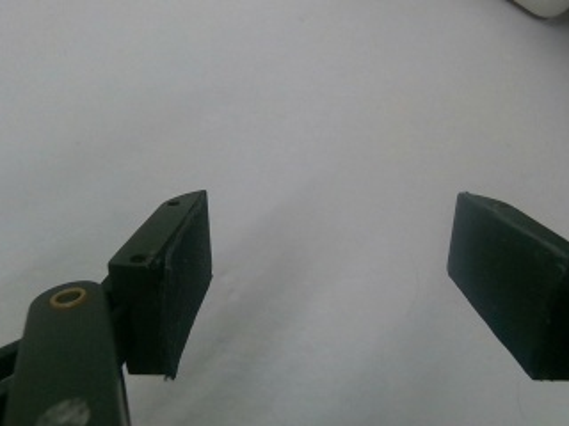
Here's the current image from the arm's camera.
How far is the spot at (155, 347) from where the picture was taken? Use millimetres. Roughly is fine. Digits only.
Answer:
73
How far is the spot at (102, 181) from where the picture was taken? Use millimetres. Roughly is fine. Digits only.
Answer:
163
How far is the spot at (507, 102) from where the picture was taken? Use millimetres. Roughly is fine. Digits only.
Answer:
245
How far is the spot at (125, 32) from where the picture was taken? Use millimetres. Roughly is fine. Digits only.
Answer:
204
